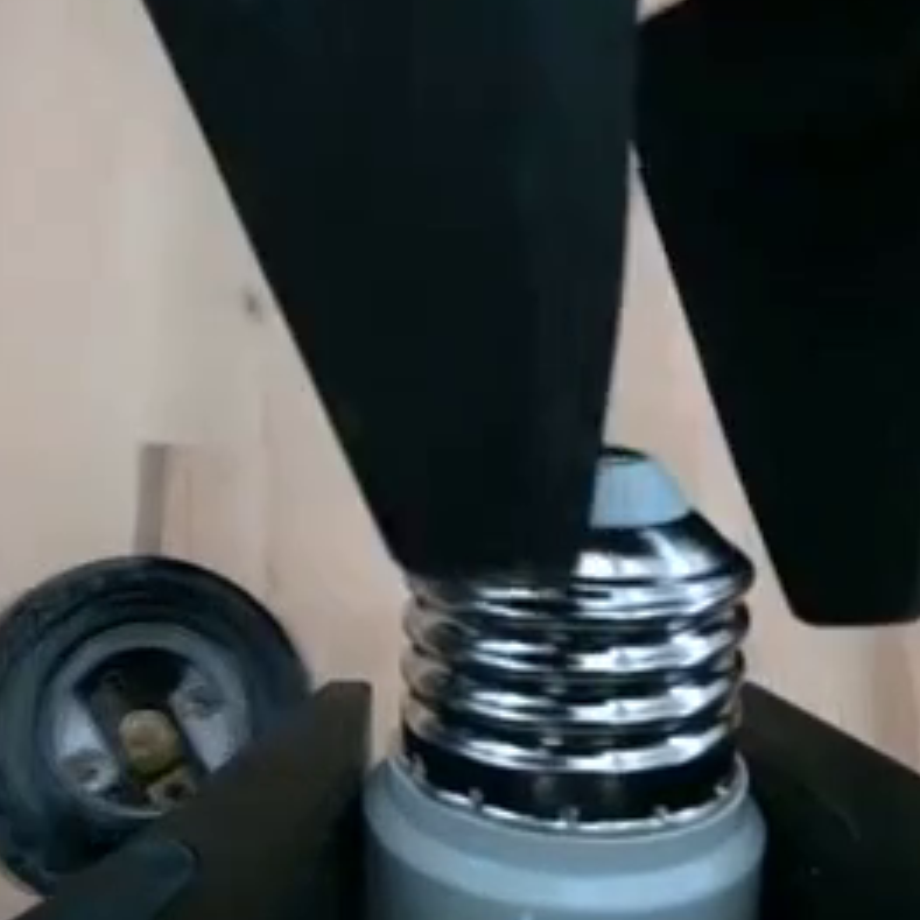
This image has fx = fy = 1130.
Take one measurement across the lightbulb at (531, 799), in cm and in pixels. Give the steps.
Physical size: about 2.9 cm
Opposite edges: (365, 796), (750, 803)
Size in the image = sqrt((750 - 365)^2 + (803 - 796)^2) = 385 px
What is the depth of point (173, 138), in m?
0.421
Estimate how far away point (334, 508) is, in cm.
39.7
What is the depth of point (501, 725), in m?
0.078
